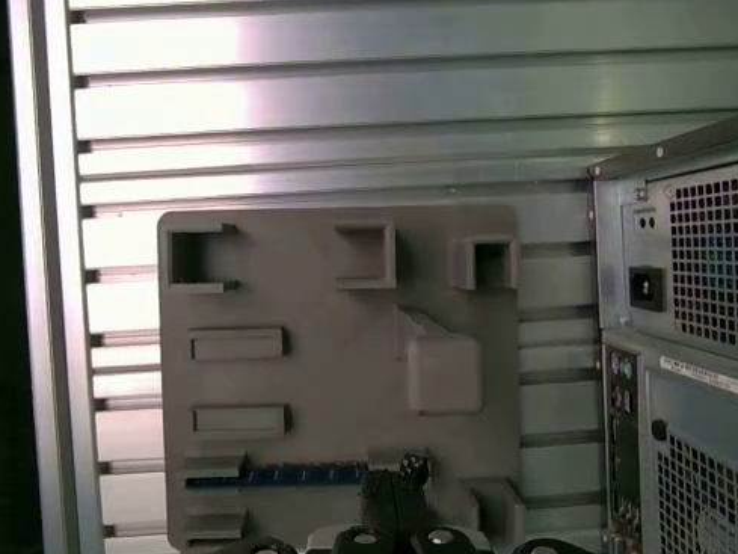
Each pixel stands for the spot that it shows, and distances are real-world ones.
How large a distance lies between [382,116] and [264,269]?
4.64 inches

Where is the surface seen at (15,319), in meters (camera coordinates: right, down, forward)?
(-0.683, 0.082, 1.134)

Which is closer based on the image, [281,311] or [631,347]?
[631,347]

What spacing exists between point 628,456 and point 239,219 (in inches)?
10.45

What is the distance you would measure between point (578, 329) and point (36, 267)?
337 mm

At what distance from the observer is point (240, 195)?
0.365 meters

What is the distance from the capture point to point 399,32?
364 millimetres

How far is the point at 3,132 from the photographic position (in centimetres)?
111.3

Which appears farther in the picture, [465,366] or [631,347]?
[631,347]

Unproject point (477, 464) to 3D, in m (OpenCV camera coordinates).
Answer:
(0.067, 0.115, 0.373)

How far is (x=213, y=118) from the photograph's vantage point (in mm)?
362

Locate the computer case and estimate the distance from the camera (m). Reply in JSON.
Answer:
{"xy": [719, 390], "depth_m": 0.256}

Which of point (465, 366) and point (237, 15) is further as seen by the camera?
point (237, 15)

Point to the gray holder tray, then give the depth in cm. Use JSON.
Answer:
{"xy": [311, 397], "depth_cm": 36.4}

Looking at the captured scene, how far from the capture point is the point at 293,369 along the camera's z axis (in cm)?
36.3

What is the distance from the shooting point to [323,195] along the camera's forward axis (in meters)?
0.367

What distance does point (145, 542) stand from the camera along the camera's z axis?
370 mm

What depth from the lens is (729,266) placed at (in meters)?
0.268

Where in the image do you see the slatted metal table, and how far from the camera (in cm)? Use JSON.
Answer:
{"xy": [326, 43], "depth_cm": 36.2}

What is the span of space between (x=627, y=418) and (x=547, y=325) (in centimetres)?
7.0
